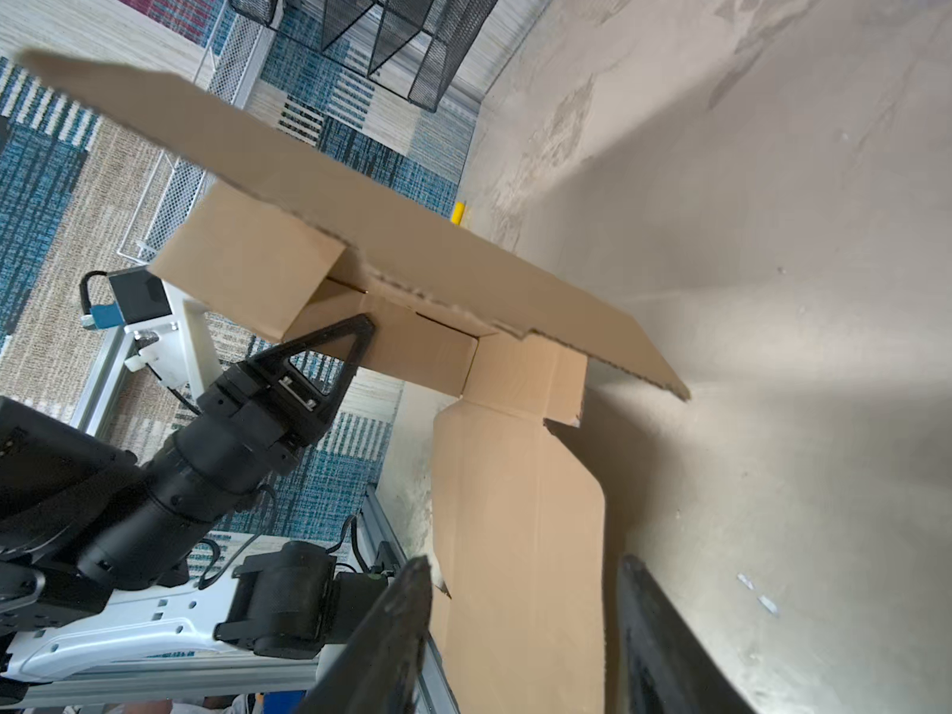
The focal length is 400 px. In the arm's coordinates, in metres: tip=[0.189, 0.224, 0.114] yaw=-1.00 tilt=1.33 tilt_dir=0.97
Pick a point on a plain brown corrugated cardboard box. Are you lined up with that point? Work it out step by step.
Plain brown corrugated cardboard box: pixel (454, 335)
Going straight down, the gripper lands at: (767, 607)
Gap right in the image ≈ -0.154 m
Gap up in the image ≈ 0.188 m
Image right, in the arm's axes = (cos(yaw), sin(yaw)) = (cos(-1.00), sin(-1.00)) = (0.540, -0.841)
Image up, in the arm's axes = (-sin(yaw), cos(yaw)) = (0.841, 0.540)
Move = gap right · image right + gap up · image up = -0.154 · (0.540, -0.841) + 0.188 · (0.841, 0.540) = (0.075, 0.231) m
Goal = tip + move = (0.189, 0.224) + (0.075, 0.231) = (0.264, 0.455) m
Length of the move = √(0.075² + 0.231²) = 0.243 m
Lined up (within 0.02 m)? 0.243 ≥ 0.02, so no
